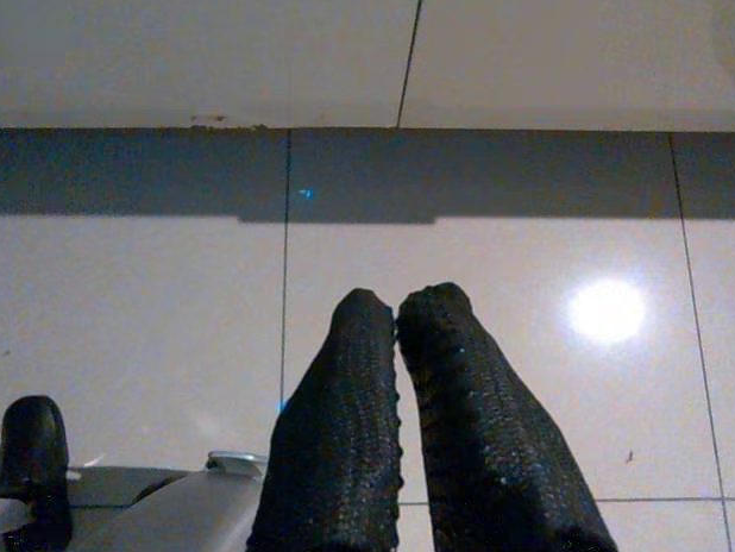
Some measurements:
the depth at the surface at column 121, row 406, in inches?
24.1 inches
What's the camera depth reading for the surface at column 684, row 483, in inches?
24.4 inches
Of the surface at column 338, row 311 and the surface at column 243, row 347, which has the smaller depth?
The surface at column 338, row 311
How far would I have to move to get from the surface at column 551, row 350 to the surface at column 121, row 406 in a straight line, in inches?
22.3 inches
